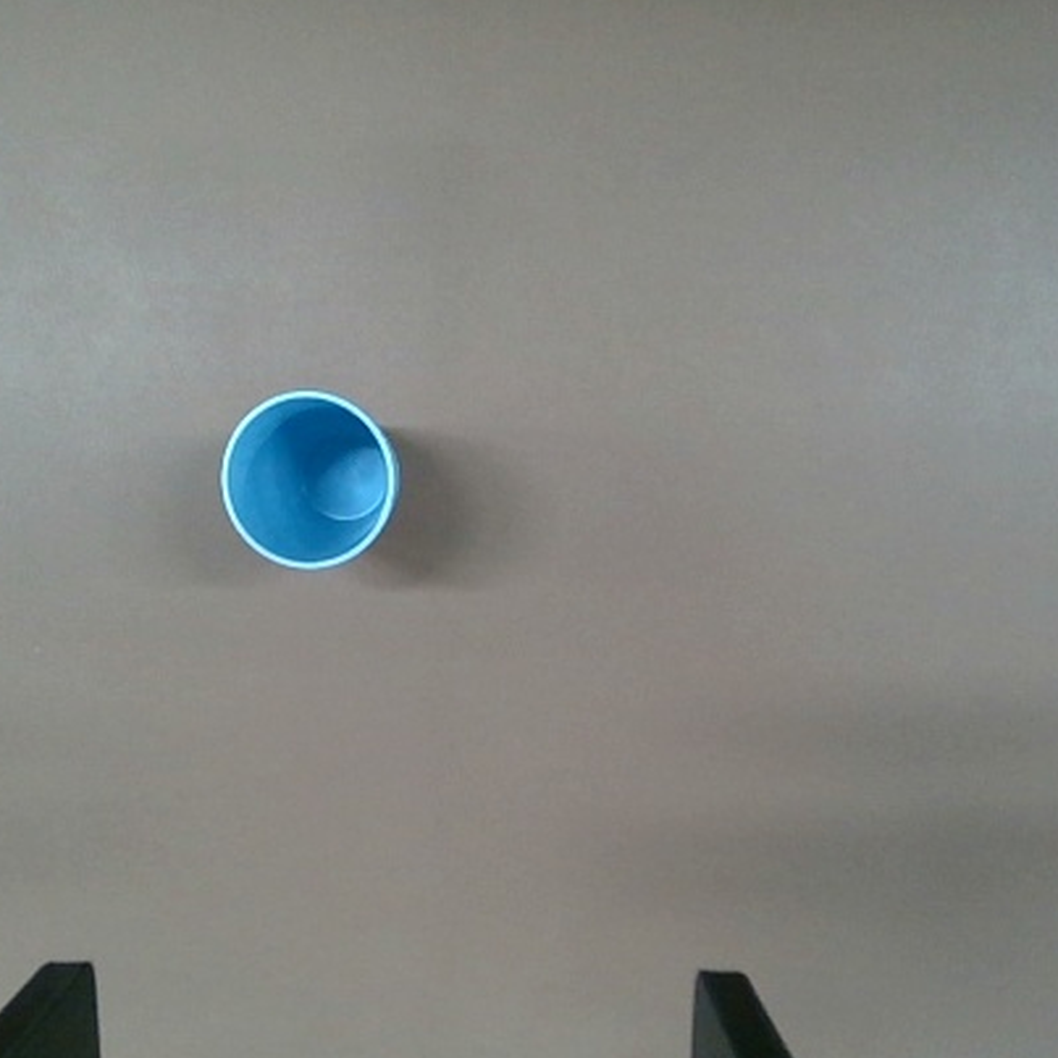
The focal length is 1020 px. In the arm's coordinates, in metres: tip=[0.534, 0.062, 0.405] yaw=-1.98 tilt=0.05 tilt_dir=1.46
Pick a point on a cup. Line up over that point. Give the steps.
Cup: at (311, 473)
Spot straight below the gripper: (481, 631)
Offset right in the image ≈ -0.092 m
Offset up in the image ≈ 0.089 m
Image right, in the arm's axes = (cos(yaw), sin(yaw)) = (cos(-1.98), sin(-1.98)) = (-0.398, -0.917)
Image up, in the arm's axes = (-sin(yaw), cos(yaw)) = (0.917, -0.398)
Move = offset right * image right + offset up * image up = -0.092 * (-0.398, -0.917) + 0.089 * (0.917, -0.398) = (0.118, 0.049) m
New position = tip + move = (0.534, 0.062) + (0.118, 0.049) = (0.652, 0.111) m
Length of the move = sqrt(0.118^2 + 0.049^2) = 0.128 m
Lined up already (within 0.02 m)? 0.128 >= 0.02, so no
